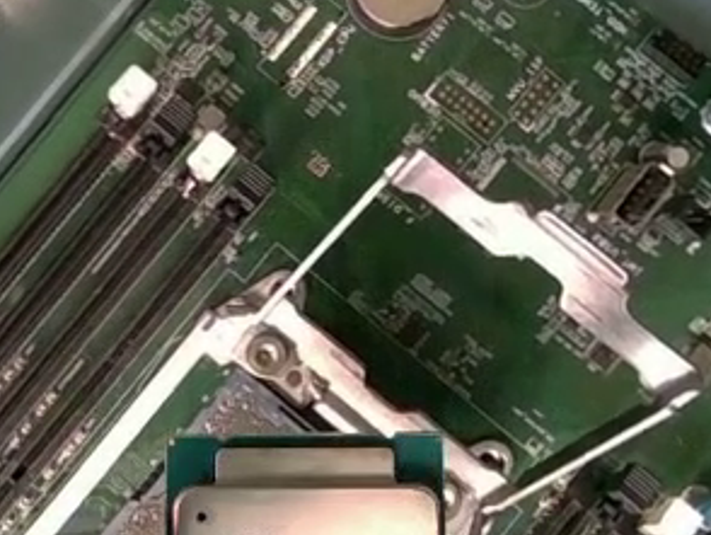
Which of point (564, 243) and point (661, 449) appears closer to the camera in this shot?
point (564, 243)

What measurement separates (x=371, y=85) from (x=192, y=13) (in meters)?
0.04

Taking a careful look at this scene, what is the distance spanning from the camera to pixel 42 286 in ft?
0.65

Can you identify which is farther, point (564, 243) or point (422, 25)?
point (422, 25)

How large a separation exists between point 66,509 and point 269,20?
11.3cm

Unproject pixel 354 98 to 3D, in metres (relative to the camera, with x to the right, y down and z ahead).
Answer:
(0.000, -0.036, 0.205)

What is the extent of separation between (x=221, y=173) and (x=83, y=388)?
5.4 cm

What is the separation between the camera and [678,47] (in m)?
0.20

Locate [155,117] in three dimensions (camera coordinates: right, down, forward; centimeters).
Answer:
(-3.9, -2.9, 18.4)

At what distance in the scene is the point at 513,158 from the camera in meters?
0.21

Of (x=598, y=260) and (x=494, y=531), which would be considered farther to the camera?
(x=494, y=531)

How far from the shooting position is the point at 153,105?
0.647ft

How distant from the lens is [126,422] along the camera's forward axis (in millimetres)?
203

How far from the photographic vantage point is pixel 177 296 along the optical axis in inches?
7.88

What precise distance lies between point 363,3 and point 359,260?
0.05 metres

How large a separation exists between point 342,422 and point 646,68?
3.90 inches

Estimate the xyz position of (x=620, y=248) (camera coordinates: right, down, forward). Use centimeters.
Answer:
(5.5, -0.5, 21.1)

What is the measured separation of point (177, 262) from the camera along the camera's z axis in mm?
201

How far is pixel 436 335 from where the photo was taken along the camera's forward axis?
0.683 feet

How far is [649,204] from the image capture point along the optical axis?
19.8 centimetres

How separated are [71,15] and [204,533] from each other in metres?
0.10
